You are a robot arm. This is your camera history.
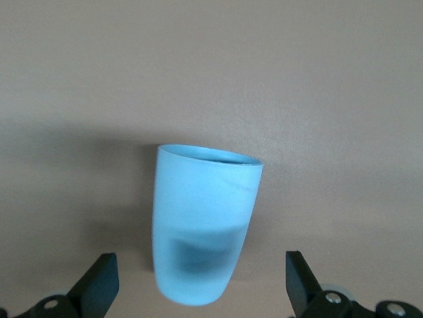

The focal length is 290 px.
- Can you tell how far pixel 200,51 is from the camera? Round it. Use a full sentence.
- The photo places pixel 200,51 at a depth of 24 cm.
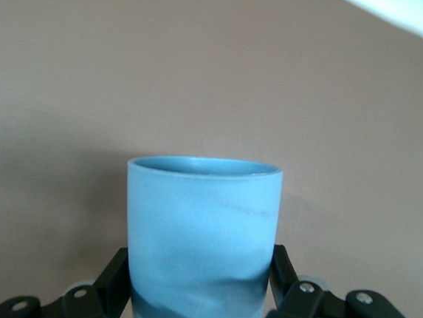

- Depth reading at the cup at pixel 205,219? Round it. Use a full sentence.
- By my estimate, the cup at pixel 205,219 is 11 cm from the camera.
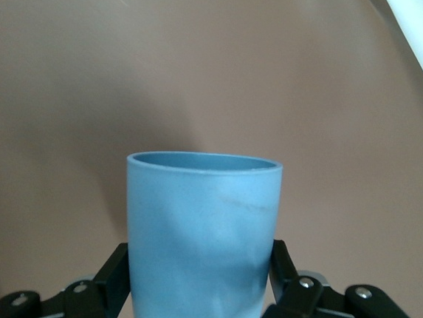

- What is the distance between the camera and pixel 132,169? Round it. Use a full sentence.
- The distance from the camera to pixel 132,169 is 13 cm.
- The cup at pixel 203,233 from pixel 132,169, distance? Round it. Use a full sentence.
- distance from the cup at pixel 203,233 to pixel 132,169 is roughly 4 cm
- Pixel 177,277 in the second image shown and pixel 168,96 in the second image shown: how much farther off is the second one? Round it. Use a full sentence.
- The depth gap between pixel 177,277 in the second image shown and the farther pixel 168,96 in the second image shown is 13 cm.
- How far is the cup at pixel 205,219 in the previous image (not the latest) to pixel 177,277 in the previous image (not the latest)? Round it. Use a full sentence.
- The cup at pixel 205,219 in the previous image (not the latest) and pixel 177,277 in the previous image (not the latest) are 3 cm apart.
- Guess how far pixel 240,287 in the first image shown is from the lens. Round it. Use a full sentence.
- By my estimate, pixel 240,287 in the first image shown is 25 cm from the camera.
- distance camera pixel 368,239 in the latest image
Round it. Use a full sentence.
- Pixel 368,239 in the latest image has a depth from the camera of 29 cm.
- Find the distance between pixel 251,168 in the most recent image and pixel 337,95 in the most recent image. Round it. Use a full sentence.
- The distance separating pixel 251,168 in the most recent image and pixel 337,95 in the most recent image is roughly 17 cm.
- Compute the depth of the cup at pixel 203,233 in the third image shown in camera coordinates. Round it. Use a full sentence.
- The cup at pixel 203,233 in the third image shown is at a depth of 12 cm.
